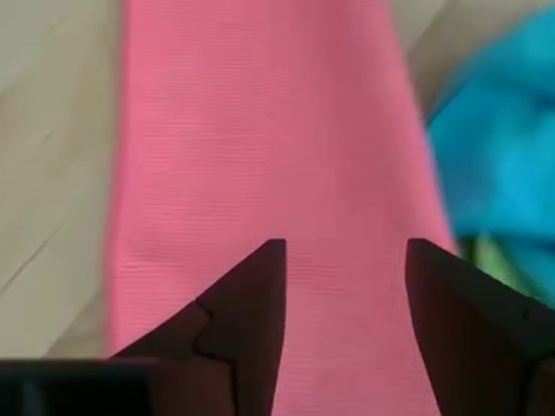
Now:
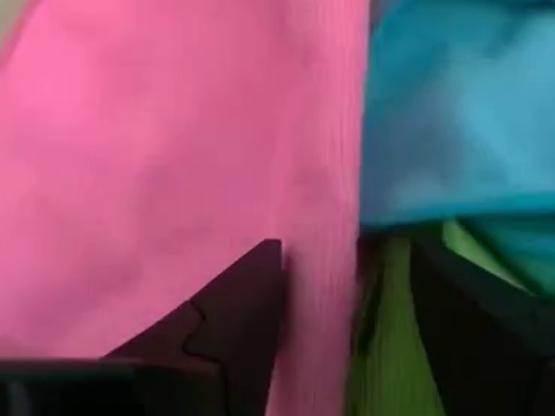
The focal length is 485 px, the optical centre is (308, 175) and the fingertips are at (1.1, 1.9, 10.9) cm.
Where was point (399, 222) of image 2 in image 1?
[457, 229]
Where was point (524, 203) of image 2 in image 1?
[522, 231]
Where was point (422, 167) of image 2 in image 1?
[474, 198]
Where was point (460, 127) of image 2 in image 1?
[497, 175]
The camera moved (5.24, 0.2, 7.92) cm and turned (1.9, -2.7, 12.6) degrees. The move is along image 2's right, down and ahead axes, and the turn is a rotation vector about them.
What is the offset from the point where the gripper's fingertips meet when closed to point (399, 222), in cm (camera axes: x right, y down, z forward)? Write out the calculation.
Same point in image 1: (457, 229)
Lens distortion: small
With the camera's turn undone = (457, 229) rotated by (-1.9, 2.7, -12.6) degrees = (493, 209)
Shift in x = 493 - 399 = 94 px
Pixels from centre = 493 - 308 = 185 px
Depth = (focal length · move right - pixels from centre · move ahead) / shift = (485 · 5.24 - 185 · 7.92) / 94 = (2541.4 - 1465.2) / 94 = 1076.2 / 94 = 11.4 cm
Right of the camera = (x - centre x) · depth / focal length = (399 - 308) · 11.4 / 485 = 2.1 cm
Down from the camera = (y - centre y) · depth / focal length = (222 - 175) · 11.4 / 485 = 1.1 cm
From the fingertips = (right, down, depth) - fingertips = (2.1, 1.1, 11.4) - (1.1, 1.9, 10.9) = (1.0, -0.8, 0.5) cm
Between the fingers? maybe
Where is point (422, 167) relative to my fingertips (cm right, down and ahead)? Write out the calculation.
Same point in image 1: (474, 198)
Lens distortion: small
With the camera's turn undone = (474, 198) rotated by (-1.9, 2.7, -12.6) degrees = (503, 175)
Shift in x = 503 - 422 = 81 px
Pixels from centre = 503 - 308 = 195 px
Depth = (focal length · move right - pixels from centre · move ahead) / shift = (485 · 5.24 - 195 · 7.92) / 81 = (2541.4 - 1544.4) / 81 = 997 / 81 = 12.3 cm
Right of the camera = (x - centre x) · depth / focal length = (422 - 308) · 12.3 / 485 = 2.9 cm
Down from the camera = (y - centre y) · depth / focal length = (167 - 175) · 12.3 / 485 = -0.2 cm
From the fingertips = (right, down, depth) - fingertips = (2.9, -0.2, 12.3) - (1.1, 1.9, 10.9) = (1.8, -2.1, 1.4) cm
Between the fingers? no
